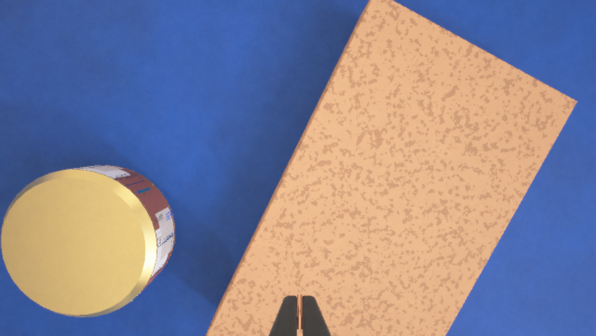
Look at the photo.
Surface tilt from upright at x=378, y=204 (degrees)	90
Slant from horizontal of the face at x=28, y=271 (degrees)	0
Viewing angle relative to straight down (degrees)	6
